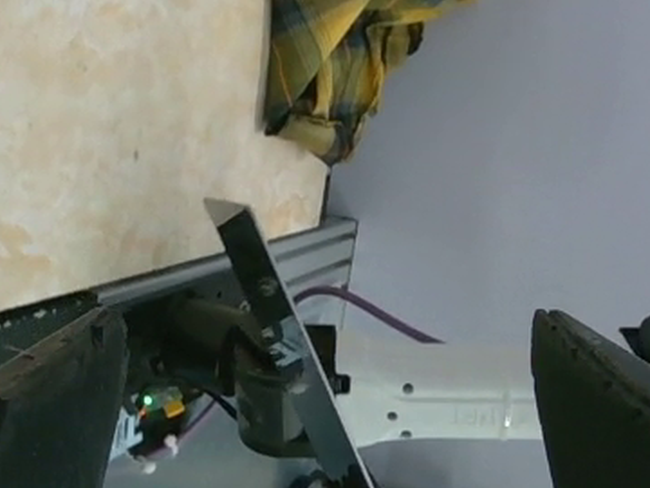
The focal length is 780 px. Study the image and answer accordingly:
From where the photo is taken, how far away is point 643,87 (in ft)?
2.292

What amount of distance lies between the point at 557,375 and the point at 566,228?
0.650m

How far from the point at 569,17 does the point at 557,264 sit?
0.235 meters

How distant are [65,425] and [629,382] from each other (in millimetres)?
80

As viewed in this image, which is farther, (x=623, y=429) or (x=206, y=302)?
(x=206, y=302)

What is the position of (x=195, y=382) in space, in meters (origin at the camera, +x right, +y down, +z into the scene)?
(-0.094, 0.100, 0.569)

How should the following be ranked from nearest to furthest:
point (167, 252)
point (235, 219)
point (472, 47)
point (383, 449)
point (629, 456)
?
point (629, 456) → point (235, 219) → point (167, 252) → point (472, 47) → point (383, 449)

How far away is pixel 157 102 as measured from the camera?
0.524m

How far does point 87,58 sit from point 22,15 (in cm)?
5.5

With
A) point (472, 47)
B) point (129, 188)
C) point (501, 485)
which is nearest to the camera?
point (129, 188)

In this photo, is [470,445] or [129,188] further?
[470,445]

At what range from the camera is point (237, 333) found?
0.531 metres

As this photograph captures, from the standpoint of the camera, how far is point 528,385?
0.502 meters

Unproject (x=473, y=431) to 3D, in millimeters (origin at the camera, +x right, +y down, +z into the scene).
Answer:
(95, 120, 503)

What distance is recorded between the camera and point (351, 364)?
1.642ft

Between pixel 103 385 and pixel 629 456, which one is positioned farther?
pixel 103 385

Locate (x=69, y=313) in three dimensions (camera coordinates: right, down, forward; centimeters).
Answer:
(-16.3, 4.4, 49.7)

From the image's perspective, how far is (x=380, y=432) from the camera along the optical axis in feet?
1.646

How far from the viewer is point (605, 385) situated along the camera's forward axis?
0.109 m

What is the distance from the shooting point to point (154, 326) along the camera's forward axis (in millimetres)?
569

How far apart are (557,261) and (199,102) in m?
0.392

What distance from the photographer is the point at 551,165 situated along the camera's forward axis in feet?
2.457
